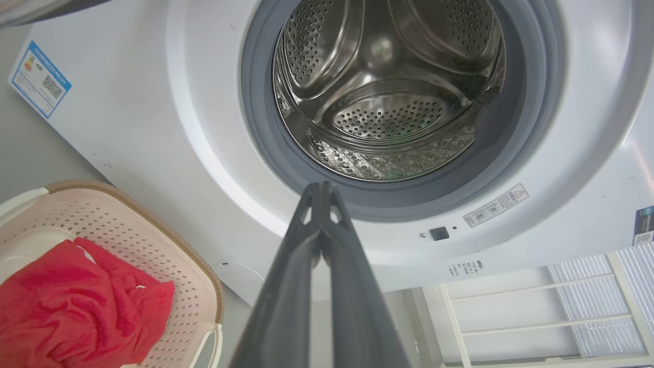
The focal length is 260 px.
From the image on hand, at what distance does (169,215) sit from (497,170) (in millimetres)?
506

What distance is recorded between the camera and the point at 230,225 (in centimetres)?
43.1

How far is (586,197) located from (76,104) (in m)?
0.662

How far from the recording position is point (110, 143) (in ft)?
1.232

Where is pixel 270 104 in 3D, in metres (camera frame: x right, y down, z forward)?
(-0.079, -0.110, 0.358)

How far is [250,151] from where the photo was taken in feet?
1.184

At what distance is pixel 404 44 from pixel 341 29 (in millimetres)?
146

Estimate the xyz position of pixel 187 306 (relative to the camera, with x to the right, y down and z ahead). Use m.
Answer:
(-0.230, 0.203, 0.431)

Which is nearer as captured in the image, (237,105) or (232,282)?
(237,105)

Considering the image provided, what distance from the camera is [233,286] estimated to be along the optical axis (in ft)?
1.825

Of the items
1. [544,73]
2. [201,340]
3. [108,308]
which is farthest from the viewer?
[201,340]

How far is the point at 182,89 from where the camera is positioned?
0.312 m

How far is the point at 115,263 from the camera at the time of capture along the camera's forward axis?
390mm

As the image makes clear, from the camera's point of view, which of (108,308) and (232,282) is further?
(232,282)

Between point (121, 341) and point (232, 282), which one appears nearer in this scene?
point (121, 341)

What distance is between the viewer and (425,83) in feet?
2.050

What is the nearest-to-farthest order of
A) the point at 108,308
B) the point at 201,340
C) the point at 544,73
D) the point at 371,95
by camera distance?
the point at 544,73 < the point at 108,308 < the point at 201,340 < the point at 371,95

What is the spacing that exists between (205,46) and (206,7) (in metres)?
0.040

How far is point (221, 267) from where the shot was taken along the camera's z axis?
52.1cm

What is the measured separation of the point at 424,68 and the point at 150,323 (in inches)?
28.21

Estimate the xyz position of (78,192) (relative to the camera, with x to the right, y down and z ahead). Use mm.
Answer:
(-307, 11, 311)

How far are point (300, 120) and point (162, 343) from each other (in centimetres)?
54.1

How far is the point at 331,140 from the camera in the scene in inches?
29.10
